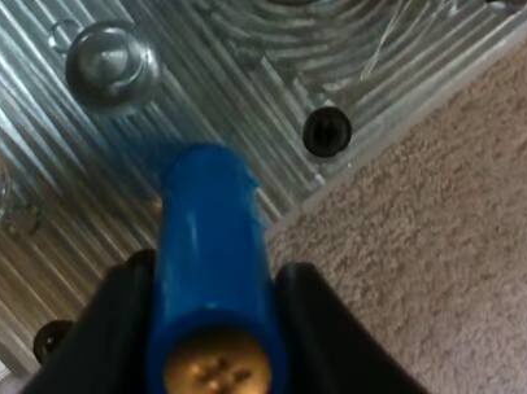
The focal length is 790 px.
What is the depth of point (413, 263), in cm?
23.4
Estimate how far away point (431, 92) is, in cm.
16.5
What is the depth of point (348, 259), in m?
0.230
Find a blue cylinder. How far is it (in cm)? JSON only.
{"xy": [214, 283], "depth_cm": 9.4}
